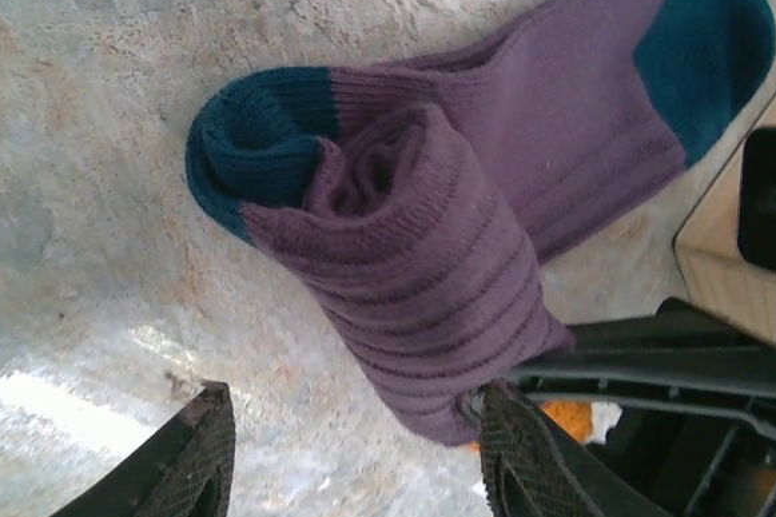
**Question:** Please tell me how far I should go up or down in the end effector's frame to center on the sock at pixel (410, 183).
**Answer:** Just 3.6 centimetres up.

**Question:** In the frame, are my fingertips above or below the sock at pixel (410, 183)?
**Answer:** In the frame, the fingertips are below the sock at pixel (410, 183).

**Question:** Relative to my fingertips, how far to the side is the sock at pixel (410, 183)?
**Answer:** It's 0.9 centimetres right.

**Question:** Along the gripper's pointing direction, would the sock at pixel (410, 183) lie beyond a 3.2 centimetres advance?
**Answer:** Nope

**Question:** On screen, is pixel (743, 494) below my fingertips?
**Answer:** Yep.

